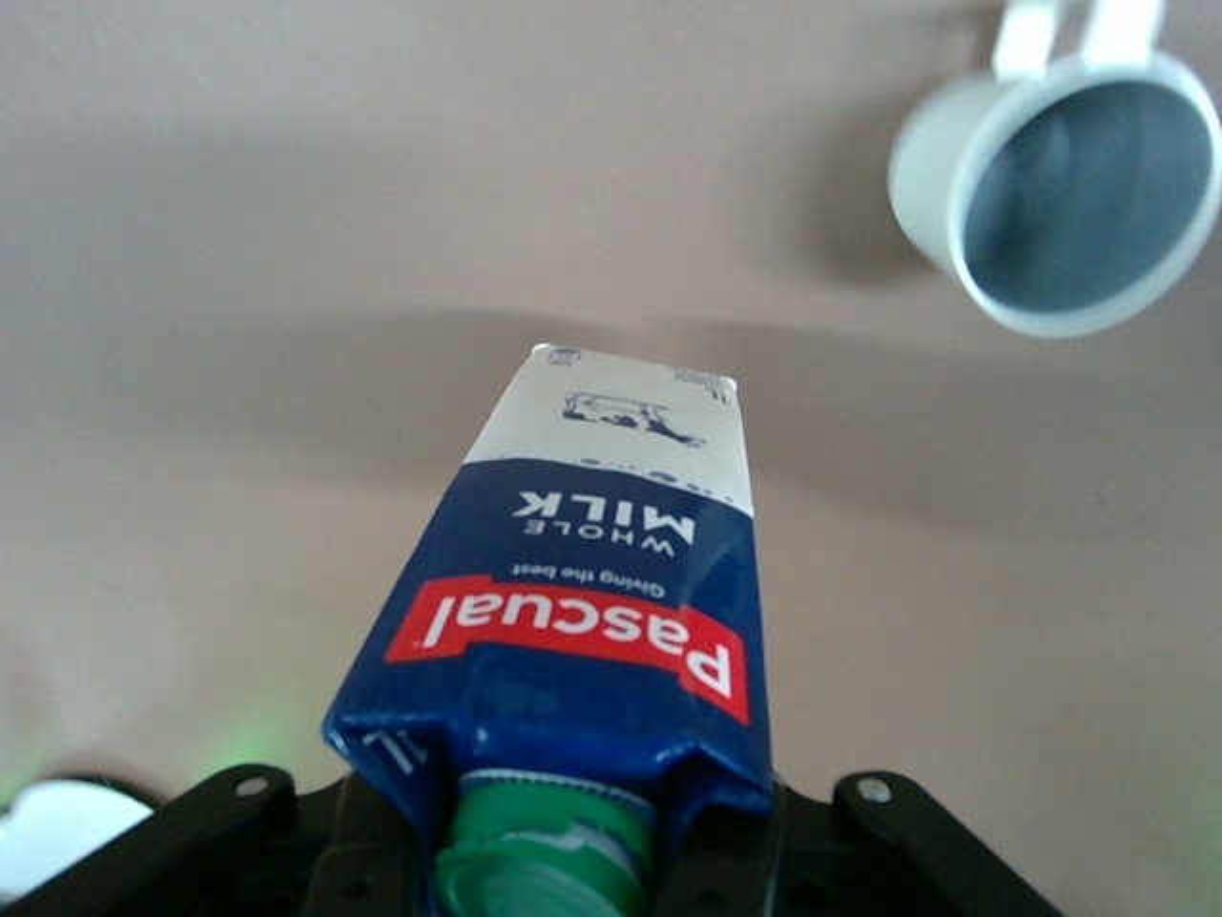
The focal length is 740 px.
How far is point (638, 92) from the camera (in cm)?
31.8
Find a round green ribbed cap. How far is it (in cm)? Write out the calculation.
Pixel: (545, 845)
Endpoints: (449, 844), (650, 844)
Apparent span = 650 - 449 = 201 px
Real span ≈ 2.6 cm
Depth = focal length × real span / apparent span = 740 × 2.6 / 201 = 9.6 cm
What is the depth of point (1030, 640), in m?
0.436
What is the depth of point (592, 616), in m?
0.110
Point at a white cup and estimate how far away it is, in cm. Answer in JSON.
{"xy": [1058, 182], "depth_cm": 31.2}
